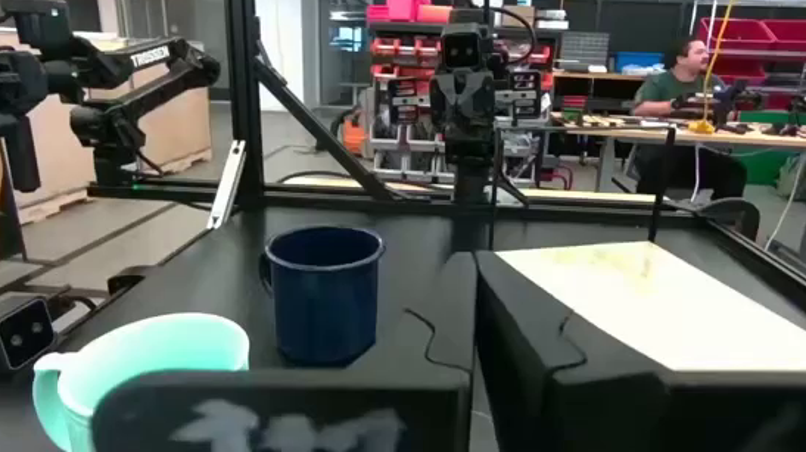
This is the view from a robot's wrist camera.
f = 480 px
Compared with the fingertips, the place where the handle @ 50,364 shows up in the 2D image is lower.
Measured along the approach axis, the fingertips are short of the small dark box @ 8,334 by 19.6 cm.
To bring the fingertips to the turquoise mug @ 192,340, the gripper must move 14.8 cm left, 12.6 cm down and 13.5 cm forward.
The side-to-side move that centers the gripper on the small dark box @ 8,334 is 32.1 cm left.
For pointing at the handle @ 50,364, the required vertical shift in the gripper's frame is down.
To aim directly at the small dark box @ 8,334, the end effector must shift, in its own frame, down.
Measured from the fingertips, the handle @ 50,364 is 26.8 cm away.
